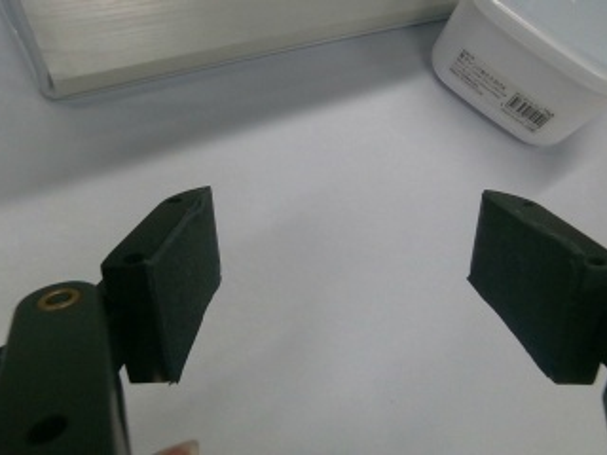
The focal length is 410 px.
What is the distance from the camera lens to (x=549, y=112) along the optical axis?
0.789ft

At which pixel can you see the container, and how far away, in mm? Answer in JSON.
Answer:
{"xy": [547, 61], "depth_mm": 217}

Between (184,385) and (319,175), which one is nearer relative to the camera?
(184,385)

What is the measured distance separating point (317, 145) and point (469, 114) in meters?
0.117

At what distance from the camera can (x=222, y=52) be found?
0.222 metres

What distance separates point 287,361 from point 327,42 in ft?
0.660

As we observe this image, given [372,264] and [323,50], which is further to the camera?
[323,50]

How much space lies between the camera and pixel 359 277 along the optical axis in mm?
192

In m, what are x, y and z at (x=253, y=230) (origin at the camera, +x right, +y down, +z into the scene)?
(-0.023, 0.001, 0.190)

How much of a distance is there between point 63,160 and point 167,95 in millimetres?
61

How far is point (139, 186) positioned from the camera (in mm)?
186

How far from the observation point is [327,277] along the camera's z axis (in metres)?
0.188

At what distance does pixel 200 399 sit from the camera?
152mm

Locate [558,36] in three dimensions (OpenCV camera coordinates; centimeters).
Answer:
(13.5, -10.1, 21.0)

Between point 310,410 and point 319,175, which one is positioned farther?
point 319,175

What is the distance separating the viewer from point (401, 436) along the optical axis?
16.3 centimetres

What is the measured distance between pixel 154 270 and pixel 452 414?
152 millimetres

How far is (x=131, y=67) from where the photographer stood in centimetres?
20.0
